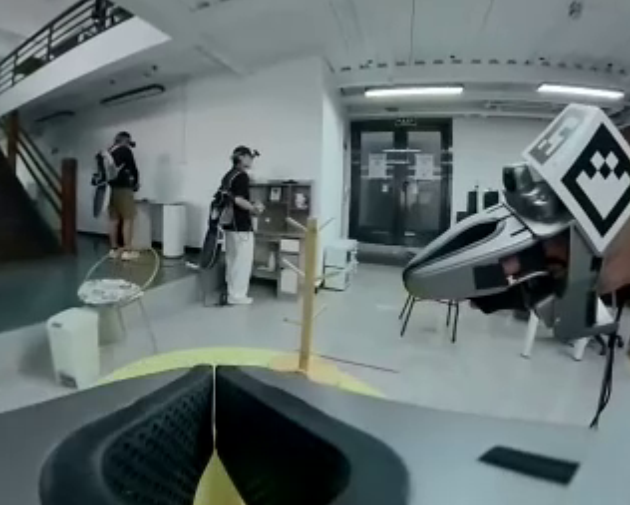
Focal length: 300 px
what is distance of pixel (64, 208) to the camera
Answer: 281 centimeters or so.
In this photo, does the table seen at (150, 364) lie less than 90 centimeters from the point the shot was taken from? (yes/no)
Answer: Yes
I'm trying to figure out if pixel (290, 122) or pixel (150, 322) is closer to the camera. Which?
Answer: Pixel (150, 322), by the look of it.
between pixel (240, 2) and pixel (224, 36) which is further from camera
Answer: That would be pixel (224, 36).
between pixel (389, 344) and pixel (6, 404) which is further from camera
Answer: Farther: pixel (389, 344)
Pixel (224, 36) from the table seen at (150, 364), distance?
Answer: Estimated: 327 centimeters.
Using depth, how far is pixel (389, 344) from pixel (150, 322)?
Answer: They're about 197 centimeters apart.
